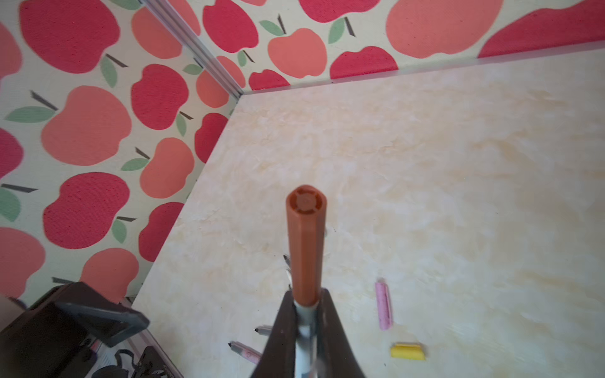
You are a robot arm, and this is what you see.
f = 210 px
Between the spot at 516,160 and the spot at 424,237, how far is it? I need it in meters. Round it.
0.17 meters
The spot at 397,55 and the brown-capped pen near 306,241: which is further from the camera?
The spot at 397,55
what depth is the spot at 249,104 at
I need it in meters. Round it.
0.74 meters
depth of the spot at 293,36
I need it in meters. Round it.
0.55 meters
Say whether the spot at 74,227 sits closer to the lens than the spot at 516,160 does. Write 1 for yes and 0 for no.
0
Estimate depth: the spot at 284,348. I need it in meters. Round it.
0.06 meters
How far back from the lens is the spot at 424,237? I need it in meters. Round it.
0.33 meters
